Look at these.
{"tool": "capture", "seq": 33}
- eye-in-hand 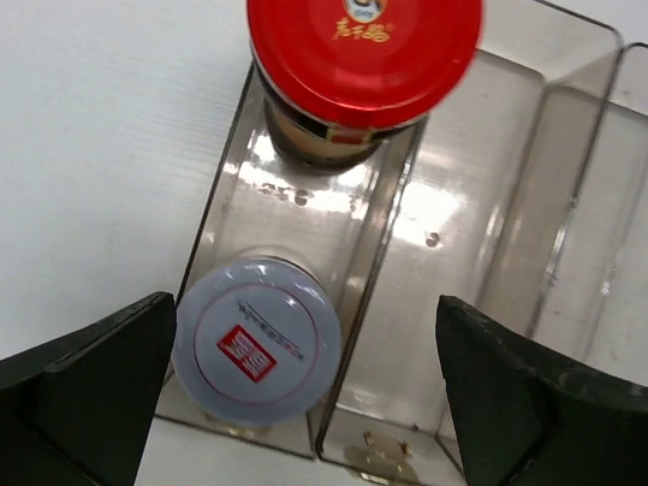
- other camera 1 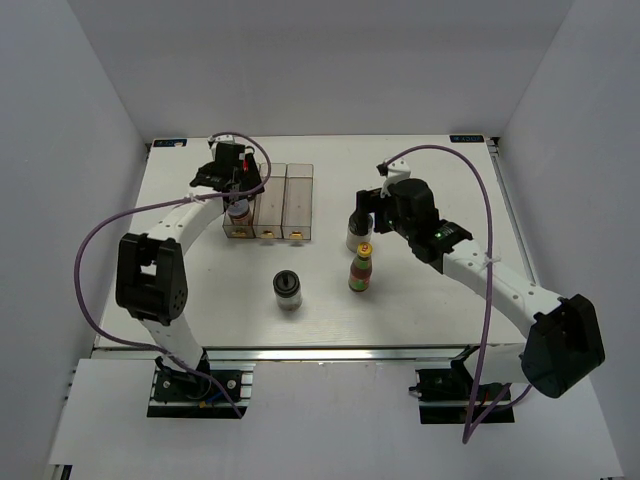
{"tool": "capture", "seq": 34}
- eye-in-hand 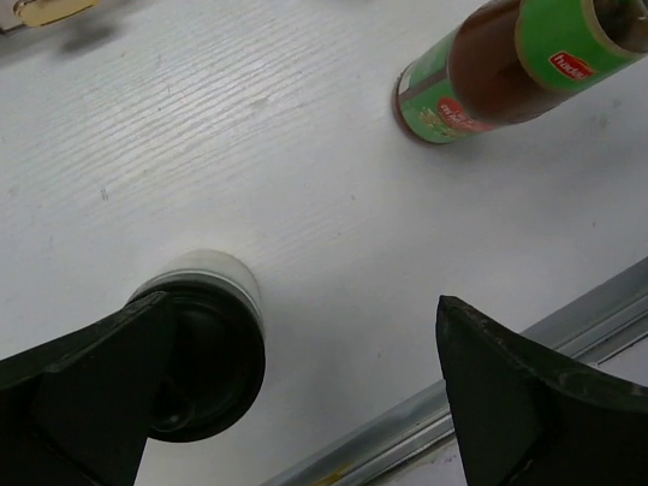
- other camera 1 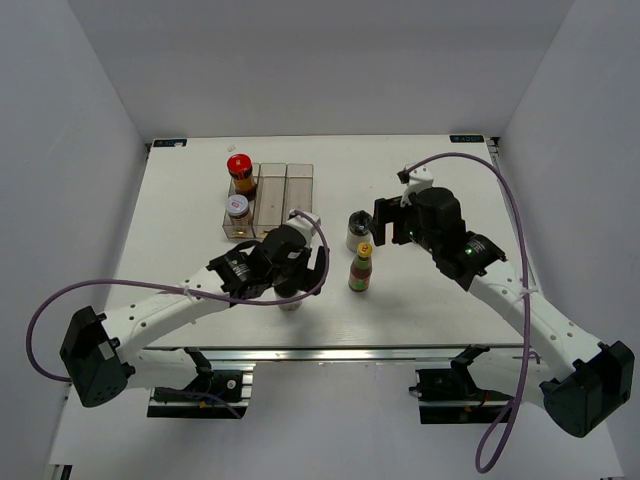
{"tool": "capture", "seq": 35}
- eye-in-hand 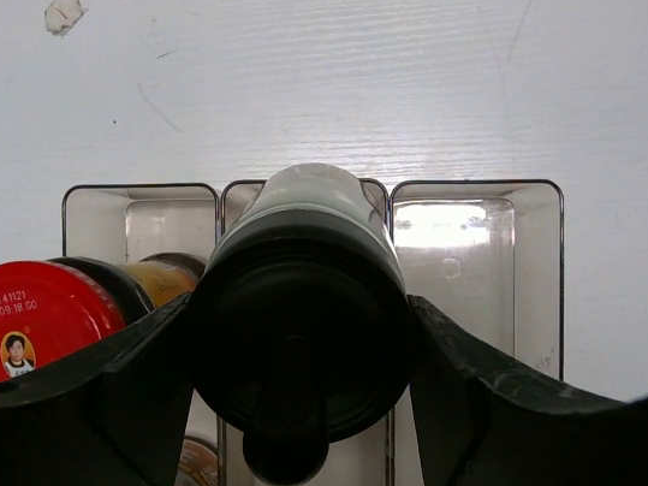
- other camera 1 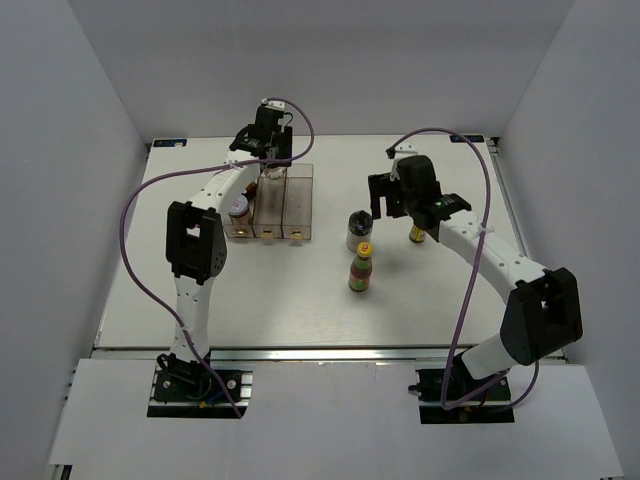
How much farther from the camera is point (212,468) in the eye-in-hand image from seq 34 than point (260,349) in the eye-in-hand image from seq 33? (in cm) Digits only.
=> 12
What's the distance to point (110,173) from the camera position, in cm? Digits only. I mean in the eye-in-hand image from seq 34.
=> 27
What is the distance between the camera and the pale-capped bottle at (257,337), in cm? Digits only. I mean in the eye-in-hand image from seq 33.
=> 17
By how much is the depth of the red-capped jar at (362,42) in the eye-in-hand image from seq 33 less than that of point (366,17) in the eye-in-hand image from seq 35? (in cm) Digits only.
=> 15
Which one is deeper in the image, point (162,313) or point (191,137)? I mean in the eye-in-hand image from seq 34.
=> point (191,137)
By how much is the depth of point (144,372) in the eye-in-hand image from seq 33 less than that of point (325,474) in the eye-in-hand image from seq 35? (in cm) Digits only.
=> 16
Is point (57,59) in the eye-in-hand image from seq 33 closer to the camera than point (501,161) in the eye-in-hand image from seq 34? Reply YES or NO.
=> YES
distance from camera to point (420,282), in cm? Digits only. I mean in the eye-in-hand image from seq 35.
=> 28
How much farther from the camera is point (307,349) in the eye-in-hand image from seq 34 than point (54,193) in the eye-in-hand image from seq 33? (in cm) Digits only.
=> 4
